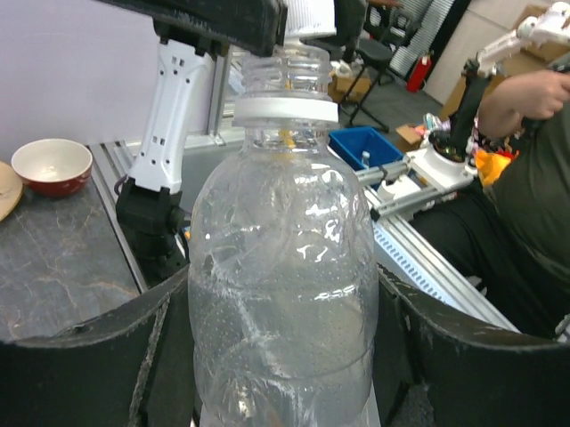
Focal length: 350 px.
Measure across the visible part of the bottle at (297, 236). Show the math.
Actual span ≈ 5.6 cm
Edge pixels: (191, 236), (373, 236)
Apparent span = 373 − 191 = 182 px
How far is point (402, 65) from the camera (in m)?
4.071
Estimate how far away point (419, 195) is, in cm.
89.2
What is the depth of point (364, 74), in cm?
306.6
